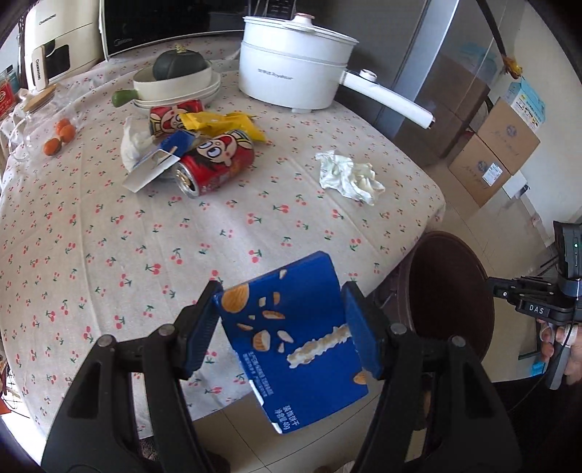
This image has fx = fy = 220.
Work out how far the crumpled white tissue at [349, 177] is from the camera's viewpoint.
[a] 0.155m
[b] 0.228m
[b]
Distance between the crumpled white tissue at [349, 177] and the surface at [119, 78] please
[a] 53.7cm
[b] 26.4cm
[a]
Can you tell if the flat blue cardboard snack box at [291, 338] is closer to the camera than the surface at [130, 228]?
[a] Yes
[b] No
[a]
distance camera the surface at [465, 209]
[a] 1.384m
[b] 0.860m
[b]
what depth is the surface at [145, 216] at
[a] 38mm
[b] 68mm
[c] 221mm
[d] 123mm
[c]
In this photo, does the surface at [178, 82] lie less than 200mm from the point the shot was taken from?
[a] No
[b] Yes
[a]
